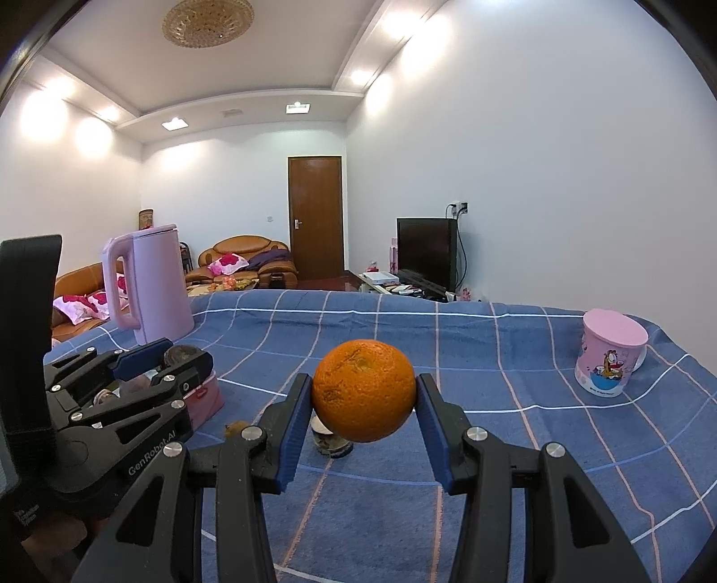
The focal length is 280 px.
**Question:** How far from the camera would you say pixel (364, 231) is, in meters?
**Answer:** 3.53

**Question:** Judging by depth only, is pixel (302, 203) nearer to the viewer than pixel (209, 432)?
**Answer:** no

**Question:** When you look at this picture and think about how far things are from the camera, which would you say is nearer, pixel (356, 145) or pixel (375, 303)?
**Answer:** pixel (375, 303)

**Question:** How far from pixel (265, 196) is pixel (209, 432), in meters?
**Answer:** 4.27

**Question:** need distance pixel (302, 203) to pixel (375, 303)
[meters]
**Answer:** 4.08

